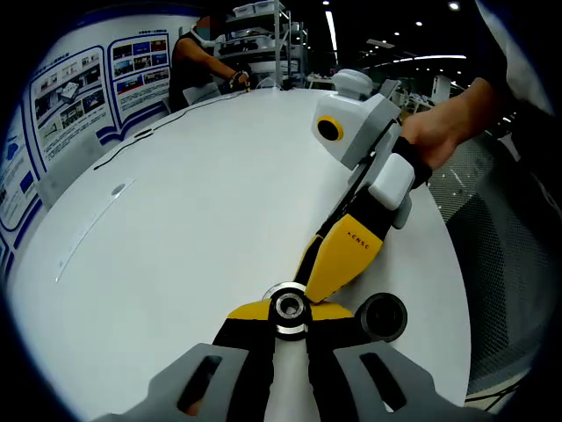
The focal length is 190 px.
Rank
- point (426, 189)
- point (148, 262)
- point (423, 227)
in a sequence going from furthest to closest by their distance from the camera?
point (426, 189)
point (423, 227)
point (148, 262)

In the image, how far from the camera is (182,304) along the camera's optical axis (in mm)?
135

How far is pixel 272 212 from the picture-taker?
217mm

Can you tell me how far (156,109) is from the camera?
161.2 cm

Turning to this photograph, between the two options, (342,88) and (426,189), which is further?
(426,189)

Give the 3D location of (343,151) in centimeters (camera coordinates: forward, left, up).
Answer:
(15.9, -5.4, 5.9)

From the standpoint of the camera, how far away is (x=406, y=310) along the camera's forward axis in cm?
10.9

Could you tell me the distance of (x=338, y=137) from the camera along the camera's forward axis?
151 mm

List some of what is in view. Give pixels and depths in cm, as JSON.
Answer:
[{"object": "metal wheel", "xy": [287, 310], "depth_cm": 12.4}]

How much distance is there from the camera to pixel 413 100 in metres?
3.69

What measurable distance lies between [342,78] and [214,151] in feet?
0.99

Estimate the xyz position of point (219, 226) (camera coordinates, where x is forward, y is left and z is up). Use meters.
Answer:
(0.202, 0.075, -0.012)

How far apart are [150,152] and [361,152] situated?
534 millimetres

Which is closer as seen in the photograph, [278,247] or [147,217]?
[278,247]

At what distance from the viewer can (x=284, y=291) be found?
12.6 cm

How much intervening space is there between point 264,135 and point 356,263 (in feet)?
1.24

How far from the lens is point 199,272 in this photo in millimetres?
160

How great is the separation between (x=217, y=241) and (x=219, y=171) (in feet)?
0.48
